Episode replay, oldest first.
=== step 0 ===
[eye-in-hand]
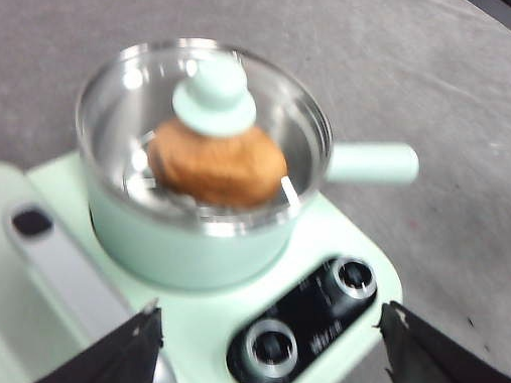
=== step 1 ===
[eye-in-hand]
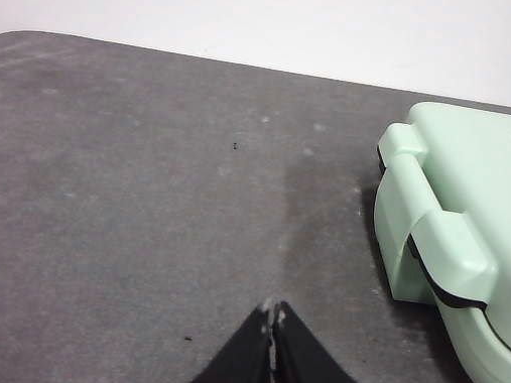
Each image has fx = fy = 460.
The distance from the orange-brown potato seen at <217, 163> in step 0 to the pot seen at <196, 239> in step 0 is 5.6 cm.
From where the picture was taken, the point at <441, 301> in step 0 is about 41.8 cm away.
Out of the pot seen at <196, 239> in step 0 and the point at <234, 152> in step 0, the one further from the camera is the point at <234, 152> in step 0.
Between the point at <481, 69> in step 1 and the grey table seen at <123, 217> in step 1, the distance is 59.9 cm.
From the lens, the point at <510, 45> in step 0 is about 72.4 cm away.
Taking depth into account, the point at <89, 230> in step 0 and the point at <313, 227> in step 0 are 16.9 cm apart.
